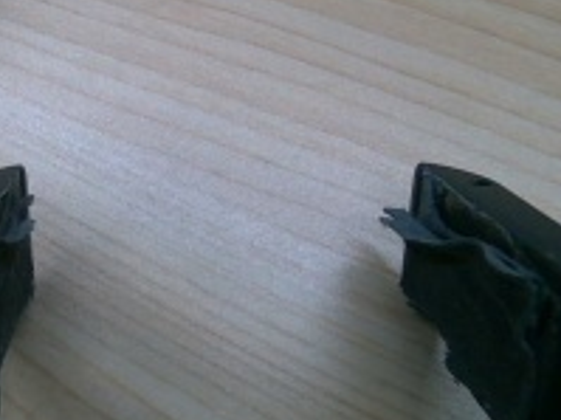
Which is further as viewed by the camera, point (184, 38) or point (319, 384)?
point (184, 38)

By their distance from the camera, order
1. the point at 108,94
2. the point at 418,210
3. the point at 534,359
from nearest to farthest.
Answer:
the point at 534,359
the point at 418,210
the point at 108,94

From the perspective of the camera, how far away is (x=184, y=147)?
0.390 ft

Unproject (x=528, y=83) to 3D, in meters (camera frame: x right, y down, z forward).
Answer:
(0.052, -0.027, 0.140)

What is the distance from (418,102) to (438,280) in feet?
0.184

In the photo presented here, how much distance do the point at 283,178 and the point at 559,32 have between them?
7.6 cm

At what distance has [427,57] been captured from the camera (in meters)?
0.138

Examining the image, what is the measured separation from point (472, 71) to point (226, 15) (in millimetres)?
54

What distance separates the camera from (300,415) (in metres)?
0.101

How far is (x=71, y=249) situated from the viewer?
4.16 inches

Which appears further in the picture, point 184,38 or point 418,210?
point 184,38

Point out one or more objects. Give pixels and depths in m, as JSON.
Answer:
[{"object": "table", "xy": [207, 77], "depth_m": 0.127}]

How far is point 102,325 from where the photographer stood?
0.101 m

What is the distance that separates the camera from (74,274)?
0.104 metres

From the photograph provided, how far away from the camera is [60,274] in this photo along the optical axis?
103 mm

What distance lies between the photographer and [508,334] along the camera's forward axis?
76 millimetres

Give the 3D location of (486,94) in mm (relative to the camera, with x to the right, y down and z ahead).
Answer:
(42, -25, 136)
